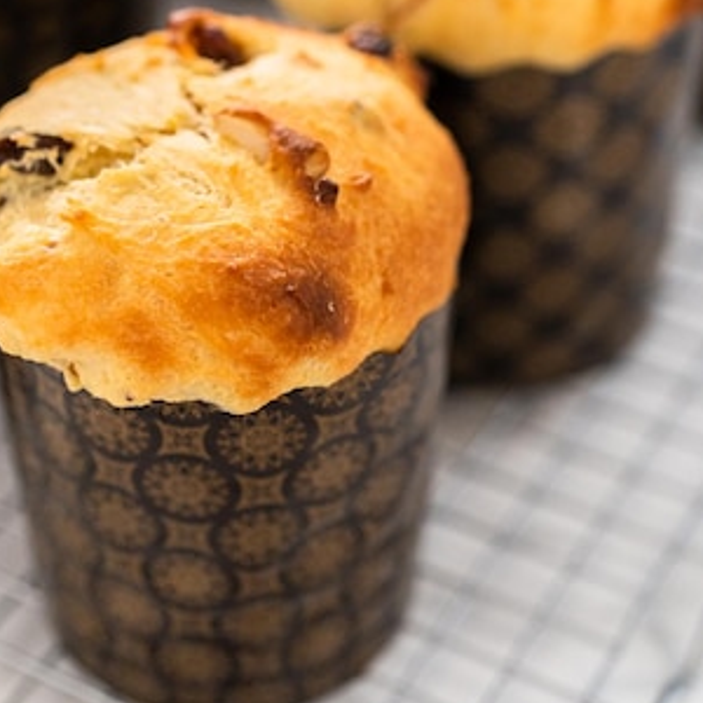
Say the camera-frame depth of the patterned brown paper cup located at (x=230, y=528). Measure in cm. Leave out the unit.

45.3

